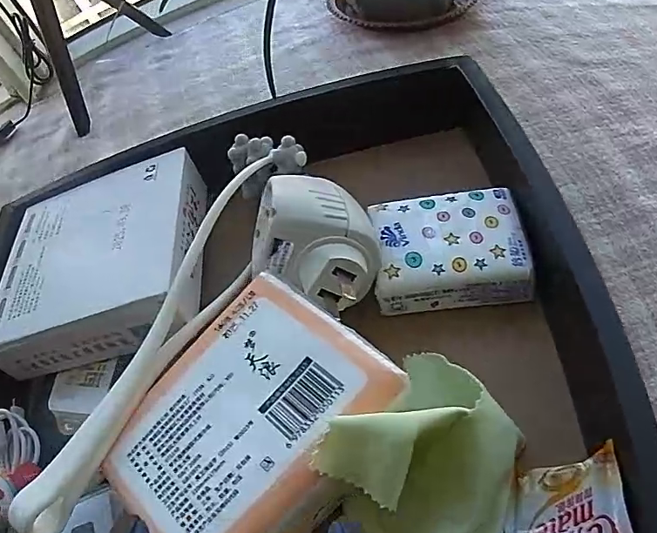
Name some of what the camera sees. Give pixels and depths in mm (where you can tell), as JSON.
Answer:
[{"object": "ring-light tripod", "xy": [47, 16]}, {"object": "tissue pack", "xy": [455, 249], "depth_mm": 241}, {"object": "white box", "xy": [96, 253], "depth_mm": 266}, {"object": "green cloth", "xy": [436, 462], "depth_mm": 189}, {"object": "black tray", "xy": [626, 367], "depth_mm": 175}, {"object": "orange pack", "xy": [245, 428], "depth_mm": 189}]

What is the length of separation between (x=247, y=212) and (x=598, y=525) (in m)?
0.253

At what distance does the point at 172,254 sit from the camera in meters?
0.248

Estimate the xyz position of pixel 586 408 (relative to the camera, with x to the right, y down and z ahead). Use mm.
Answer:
(110, 53, 201)

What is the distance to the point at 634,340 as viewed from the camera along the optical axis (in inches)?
9.02

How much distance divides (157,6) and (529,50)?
390 millimetres

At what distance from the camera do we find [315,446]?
0.590 ft

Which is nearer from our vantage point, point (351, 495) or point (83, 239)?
point (351, 495)

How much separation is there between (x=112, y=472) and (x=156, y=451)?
2.2 centimetres

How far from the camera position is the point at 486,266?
0.234 m

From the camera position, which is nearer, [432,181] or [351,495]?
[351,495]

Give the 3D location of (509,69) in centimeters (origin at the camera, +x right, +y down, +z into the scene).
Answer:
(13.5, -14.9, 36.2)

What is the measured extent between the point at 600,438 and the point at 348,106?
0.224m

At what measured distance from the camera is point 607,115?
1.048ft

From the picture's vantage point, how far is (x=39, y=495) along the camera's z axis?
0.172 metres

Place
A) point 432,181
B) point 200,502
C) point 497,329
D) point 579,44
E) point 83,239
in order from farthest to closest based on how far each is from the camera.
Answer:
1. point 579,44
2. point 432,181
3. point 83,239
4. point 497,329
5. point 200,502

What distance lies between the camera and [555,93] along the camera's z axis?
0.339 meters

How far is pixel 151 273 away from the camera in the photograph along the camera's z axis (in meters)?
0.243
